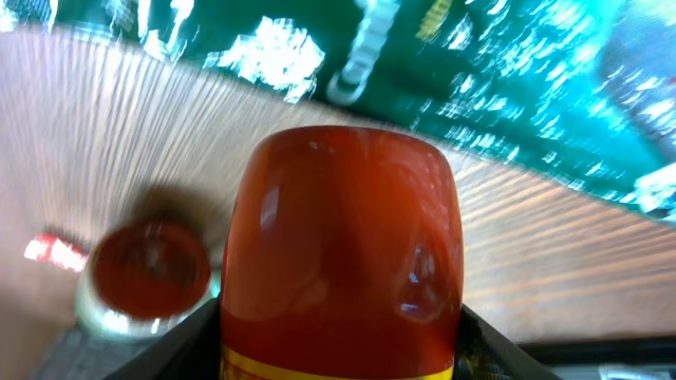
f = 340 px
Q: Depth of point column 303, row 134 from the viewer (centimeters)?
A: The camera is 7.6 centimeters from point column 303, row 134.
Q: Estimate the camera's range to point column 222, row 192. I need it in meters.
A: Maybe 0.180 meters.
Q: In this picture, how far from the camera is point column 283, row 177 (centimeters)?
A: Estimated at 7.4 centimeters.
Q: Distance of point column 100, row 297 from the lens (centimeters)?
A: Depth: 17.4 centimeters.
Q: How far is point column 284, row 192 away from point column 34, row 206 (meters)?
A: About 0.263 meters, straight-line.
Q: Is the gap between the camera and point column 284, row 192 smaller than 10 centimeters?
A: Yep.
